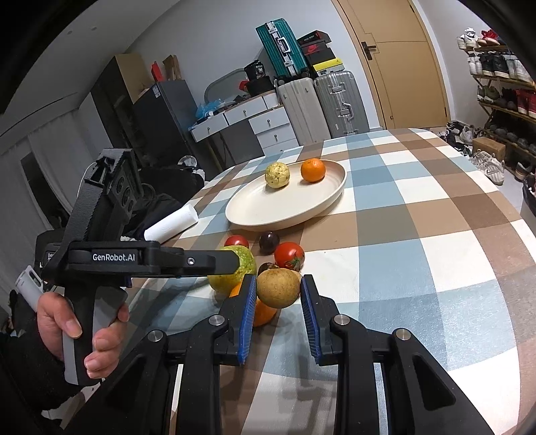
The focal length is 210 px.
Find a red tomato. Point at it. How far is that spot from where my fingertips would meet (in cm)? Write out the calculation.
Where the fingertips would meet: at (279, 287), depth: about 12.9 cm
Red tomato: at (289, 256), depth: about 20.1 cm
Forward = object depth - fingertip depth = 20.1 - 12.9 = 7.2 cm
Right of the fingertips: about 1.0 cm
Down from the fingertips: about -1.2 cm
Straight-line distance = sqrt(forward^2 + right^2 + down^2) = sqrt(7.2^2 + 1.0^2 + (-1.2)^2) = 7.4 cm
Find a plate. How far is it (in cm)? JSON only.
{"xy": [259, 207], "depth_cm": 35.9}
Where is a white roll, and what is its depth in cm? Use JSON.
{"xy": [181, 219], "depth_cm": 40.6}
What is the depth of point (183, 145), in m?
2.047
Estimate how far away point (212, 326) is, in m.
0.070
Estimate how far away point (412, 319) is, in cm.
12.1
